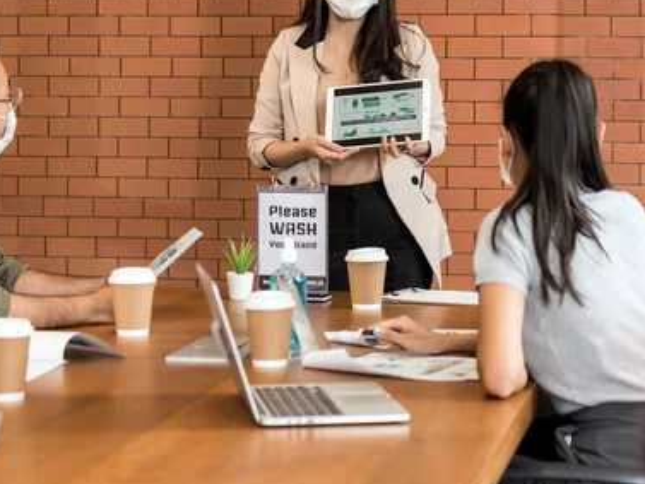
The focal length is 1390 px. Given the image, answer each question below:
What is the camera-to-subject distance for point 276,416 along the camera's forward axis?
2153mm

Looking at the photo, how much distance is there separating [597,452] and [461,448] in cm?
52

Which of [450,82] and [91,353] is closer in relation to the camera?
[91,353]

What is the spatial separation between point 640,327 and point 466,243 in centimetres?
294

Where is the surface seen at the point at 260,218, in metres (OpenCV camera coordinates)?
(-0.16, -0.06, 3.53)

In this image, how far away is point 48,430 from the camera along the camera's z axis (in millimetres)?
2123

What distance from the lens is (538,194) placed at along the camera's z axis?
2.53 meters

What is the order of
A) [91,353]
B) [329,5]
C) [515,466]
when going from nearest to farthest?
[515,466] < [91,353] < [329,5]

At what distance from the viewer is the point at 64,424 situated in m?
2.16

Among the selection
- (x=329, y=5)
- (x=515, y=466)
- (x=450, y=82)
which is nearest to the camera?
(x=515, y=466)

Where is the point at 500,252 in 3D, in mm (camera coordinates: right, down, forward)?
(314, 18, 2465)

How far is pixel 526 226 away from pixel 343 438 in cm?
64

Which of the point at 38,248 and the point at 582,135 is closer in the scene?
the point at 582,135

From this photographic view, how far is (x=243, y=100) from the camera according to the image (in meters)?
5.70

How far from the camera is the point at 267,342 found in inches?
104

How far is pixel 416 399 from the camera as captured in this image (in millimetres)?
2387

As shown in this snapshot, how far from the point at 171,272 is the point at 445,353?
3.12 metres

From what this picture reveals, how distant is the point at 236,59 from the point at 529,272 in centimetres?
337

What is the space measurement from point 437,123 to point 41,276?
1.26 metres

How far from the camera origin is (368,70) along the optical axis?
415cm

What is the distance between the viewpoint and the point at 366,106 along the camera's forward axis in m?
3.92

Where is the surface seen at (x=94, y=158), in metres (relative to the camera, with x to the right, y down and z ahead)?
(-0.95, -0.35, 5.82)
